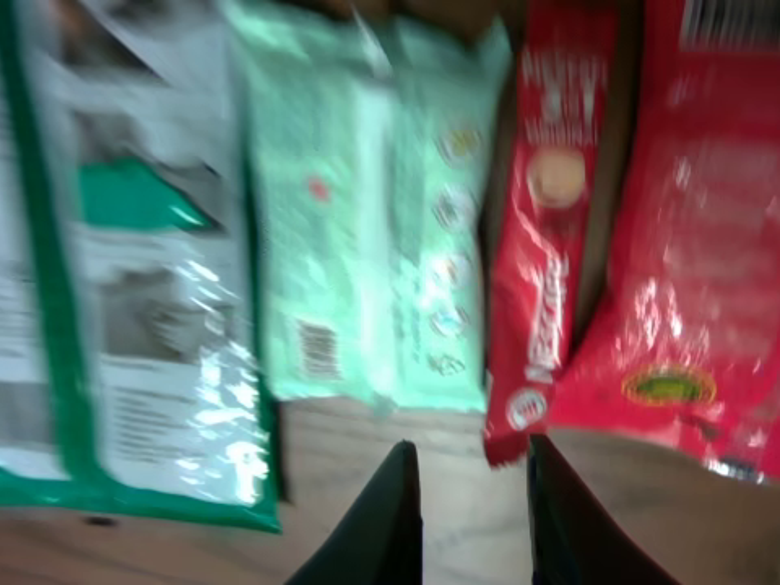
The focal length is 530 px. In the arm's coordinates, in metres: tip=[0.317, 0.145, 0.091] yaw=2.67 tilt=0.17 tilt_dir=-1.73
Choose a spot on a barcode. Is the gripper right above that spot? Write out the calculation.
Barcode: pixel (741, 25)
Going straight down, the gripper lands at: (474, 332)
Gap right in the image ≈ 0.070 m
Gap up in the image ≈ 0.090 m
Image right, in the arm's axes = (cos(yaw), sin(yaw)) = (cos(2.67), sin(2.67)) = (-0.891, 0.454)
Image up, in the arm's axes = (-sin(yaw), cos(yaw)) = (-0.454, -0.891)
Move = gap right × image right + gap up × image up = 0.070 × (-0.891, 0.454) + 0.090 × (-0.454, -0.891) = (-0.103, -0.048) m
Goal = tip + move = (0.317, 0.145) + (-0.103, -0.048) = (0.214, 0.097) m
Length of the move = √((-0.103)² + (-0.048)²) = 0.114 m
Lined up (within 0.02 m)? 0.114 ≥ 0.02, so no
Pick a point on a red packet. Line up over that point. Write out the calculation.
Red packet: pixel (571, 31)
Going straight down, the gripper lands at: (474, 332)
Gap right in the image ≈ 0.028 m
Gap up in the image ≈ 0.091 m
Image right, in the arm's axes = (cos(yaw), sin(yaw)) = (cos(2.67), sin(2.67)) = (-0.891, 0.454)
Image up, in the arm's axes = (-sin(yaw), cos(yaw)) = (-0.454, -0.891)
Move = gap right × image right + gap up × image up = 0.028 × (-0.891, 0.454) + 0.091 × (-0.454, -0.891) = (-0.066, -0.068) m
Goal = tip + move = (0.317, 0.145) + (-0.066, -0.068) = (0.251, 0.077) m
Length of the move = √((-0.066)² + (-0.068)²) = 0.095 m
Lined up to begin with (within 0.02 m)? 0.095 ≥ 0.02, so no
